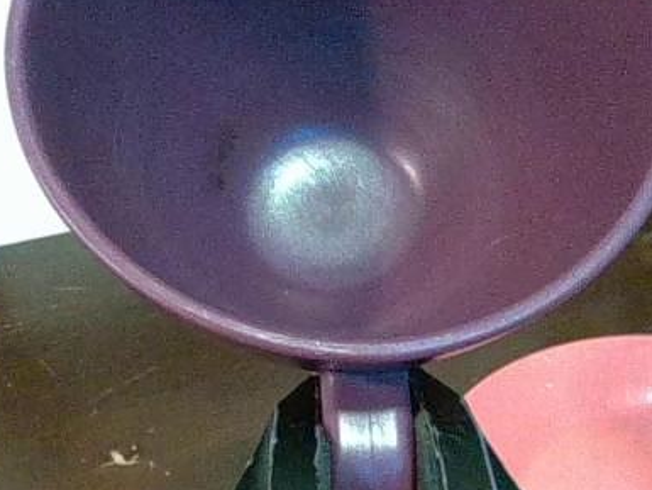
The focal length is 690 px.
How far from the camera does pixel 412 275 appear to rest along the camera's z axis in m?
0.134

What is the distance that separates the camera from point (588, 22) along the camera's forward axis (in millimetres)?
100

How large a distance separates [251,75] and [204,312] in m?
0.078

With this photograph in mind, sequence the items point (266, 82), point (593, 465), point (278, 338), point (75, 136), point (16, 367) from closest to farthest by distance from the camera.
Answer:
point (278, 338), point (75, 136), point (266, 82), point (593, 465), point (16, 367)

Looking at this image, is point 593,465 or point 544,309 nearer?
point 544,309

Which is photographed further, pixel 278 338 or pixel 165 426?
pixel 165 426

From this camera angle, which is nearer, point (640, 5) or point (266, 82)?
point (640, 5)

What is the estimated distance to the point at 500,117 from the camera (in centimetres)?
13.0

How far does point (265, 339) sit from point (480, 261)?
6.1 centimetres

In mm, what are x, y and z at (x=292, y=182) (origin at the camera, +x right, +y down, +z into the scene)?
(-7, -13, 145)

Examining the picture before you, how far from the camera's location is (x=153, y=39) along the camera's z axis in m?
0.116

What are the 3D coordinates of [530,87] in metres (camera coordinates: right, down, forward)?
(0.035, -0.026, 0.120)

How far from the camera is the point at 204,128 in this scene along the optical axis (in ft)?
0.437

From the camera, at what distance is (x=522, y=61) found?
12.0 cm

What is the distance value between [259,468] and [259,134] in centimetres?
8.0

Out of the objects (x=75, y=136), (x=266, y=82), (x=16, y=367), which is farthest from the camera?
(x=16, y=367)

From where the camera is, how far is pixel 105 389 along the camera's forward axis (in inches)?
14.47

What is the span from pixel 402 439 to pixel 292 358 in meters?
0.021

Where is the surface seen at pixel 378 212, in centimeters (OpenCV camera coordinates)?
(1.1, -0.6, 14.4)

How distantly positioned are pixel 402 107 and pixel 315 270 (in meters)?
0.038

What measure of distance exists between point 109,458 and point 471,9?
27.6 cm

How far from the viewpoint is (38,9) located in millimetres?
86

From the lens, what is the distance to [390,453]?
0.274 ft
